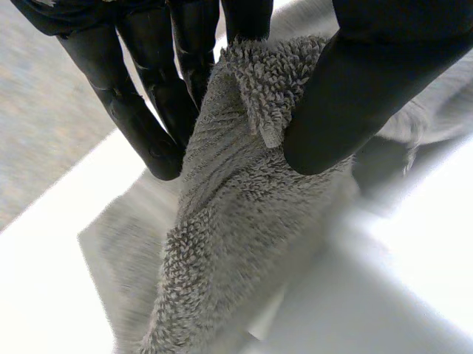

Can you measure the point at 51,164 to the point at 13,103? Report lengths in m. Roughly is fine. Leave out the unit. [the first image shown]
0.12
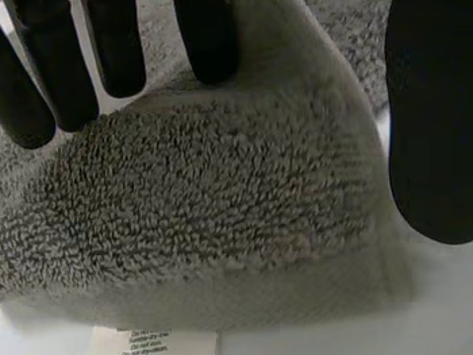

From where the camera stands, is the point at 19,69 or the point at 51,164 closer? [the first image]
point at 19,69
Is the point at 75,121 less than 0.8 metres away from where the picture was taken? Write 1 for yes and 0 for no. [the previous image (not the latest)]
1
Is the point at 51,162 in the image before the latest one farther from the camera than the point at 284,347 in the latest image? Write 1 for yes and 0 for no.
1
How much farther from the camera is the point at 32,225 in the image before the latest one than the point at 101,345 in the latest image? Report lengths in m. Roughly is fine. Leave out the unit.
0.32
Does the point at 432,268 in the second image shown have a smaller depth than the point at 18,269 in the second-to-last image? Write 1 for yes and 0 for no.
1
